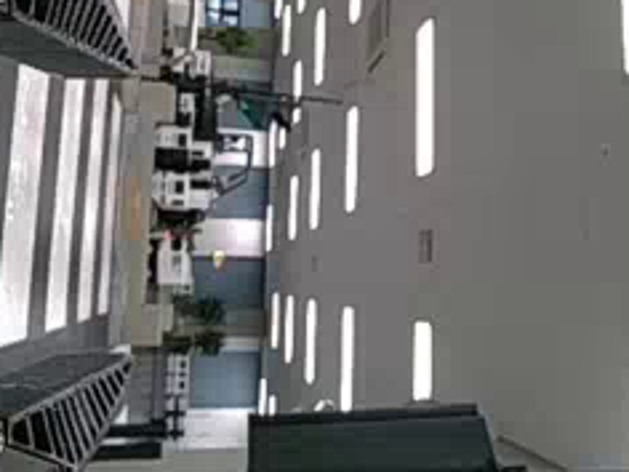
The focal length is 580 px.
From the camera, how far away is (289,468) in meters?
1.556

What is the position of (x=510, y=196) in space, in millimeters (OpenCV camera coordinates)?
(1085, -222, 3147)

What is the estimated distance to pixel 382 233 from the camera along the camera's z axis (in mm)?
5338

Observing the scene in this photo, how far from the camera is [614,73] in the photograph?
235.1 cm

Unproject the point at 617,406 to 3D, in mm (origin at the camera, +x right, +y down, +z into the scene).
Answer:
(1220, 689, 2295)

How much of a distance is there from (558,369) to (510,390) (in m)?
0.477

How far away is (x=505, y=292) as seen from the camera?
10.450 feet

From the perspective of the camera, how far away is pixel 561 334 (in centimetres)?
267.3

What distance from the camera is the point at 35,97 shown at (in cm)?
325.8

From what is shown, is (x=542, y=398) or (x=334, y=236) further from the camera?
(x=334, y=236)

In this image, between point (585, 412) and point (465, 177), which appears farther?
point (465, 177)

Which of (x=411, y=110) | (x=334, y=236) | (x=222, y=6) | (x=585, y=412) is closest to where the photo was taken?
(x=585, y=412)

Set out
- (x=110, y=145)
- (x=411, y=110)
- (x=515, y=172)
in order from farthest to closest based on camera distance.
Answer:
(x=110, y=145)
(x=411, y=110)
(x=515, y=172)

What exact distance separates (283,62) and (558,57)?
7086 millimetres

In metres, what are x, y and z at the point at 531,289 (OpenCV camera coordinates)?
(1.109, 0.272, 2.912)

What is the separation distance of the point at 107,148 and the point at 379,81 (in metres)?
2.652

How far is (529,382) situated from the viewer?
2.933 meters

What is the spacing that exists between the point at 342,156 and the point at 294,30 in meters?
3.272

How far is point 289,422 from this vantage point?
1.619 meters

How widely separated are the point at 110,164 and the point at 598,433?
4690mm

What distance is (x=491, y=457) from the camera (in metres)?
1.645

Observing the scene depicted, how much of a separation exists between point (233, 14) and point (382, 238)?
5.567m

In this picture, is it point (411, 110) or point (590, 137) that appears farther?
point (411, 110)
